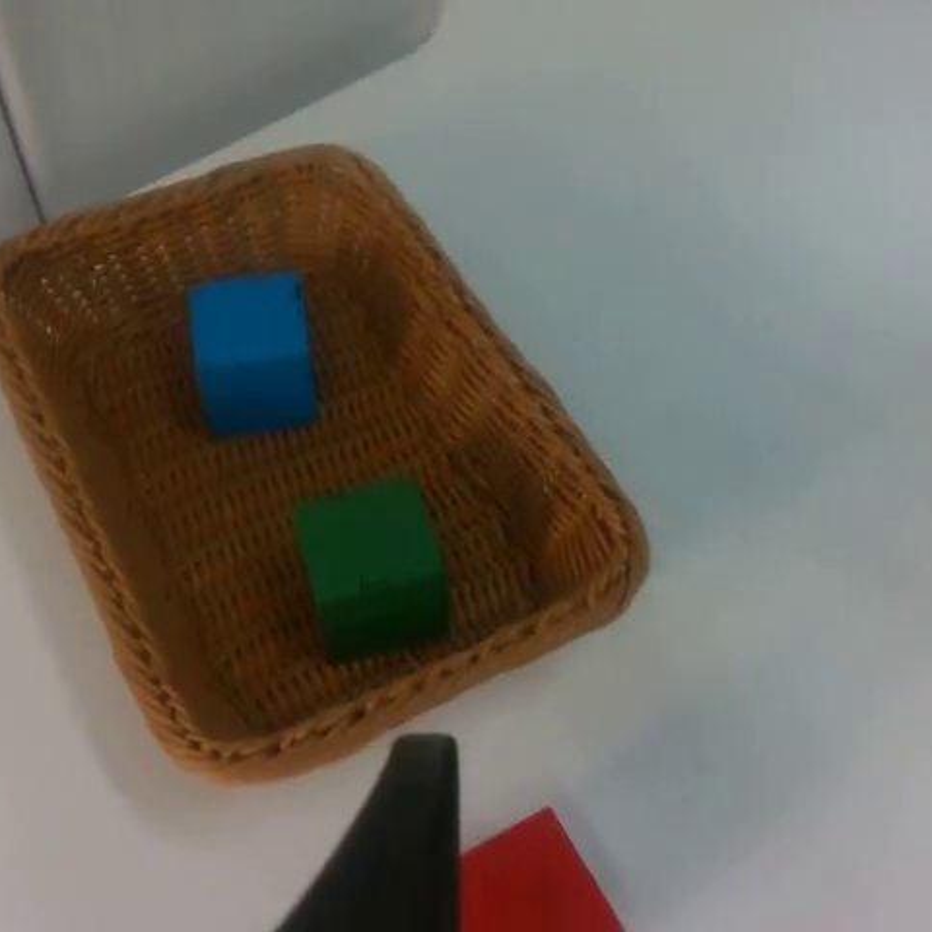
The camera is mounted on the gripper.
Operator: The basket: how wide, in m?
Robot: roughly 0.196 metres
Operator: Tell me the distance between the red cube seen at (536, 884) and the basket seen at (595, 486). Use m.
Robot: Around 0.152 metres, point to point.
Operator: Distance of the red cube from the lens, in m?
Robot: Depth: 0.395 metres.
